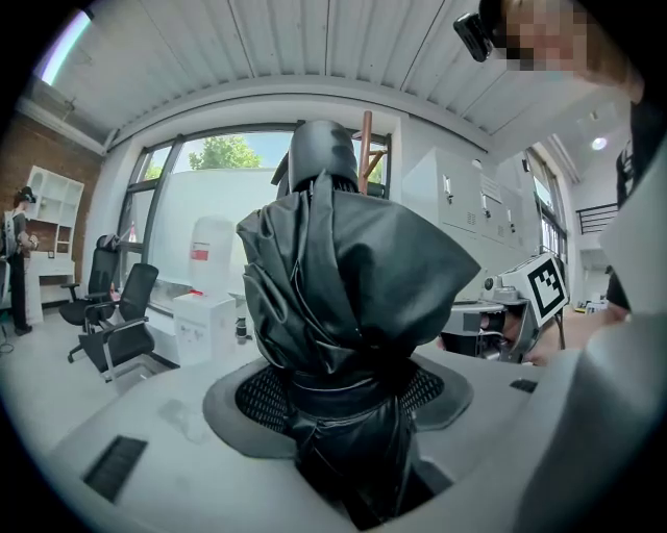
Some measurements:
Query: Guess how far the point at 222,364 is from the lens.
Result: 75.8 centimeters.
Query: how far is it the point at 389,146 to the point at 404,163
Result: 46.9 centimeters.
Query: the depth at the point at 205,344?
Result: 67.0 centimeters.
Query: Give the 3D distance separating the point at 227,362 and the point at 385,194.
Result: 180.7 centimeters.
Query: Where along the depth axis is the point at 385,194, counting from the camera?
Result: 131.5 centimeters.
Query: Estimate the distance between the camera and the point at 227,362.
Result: 82.6 centimeters.
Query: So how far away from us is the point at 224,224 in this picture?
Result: 80.6 centimeters.
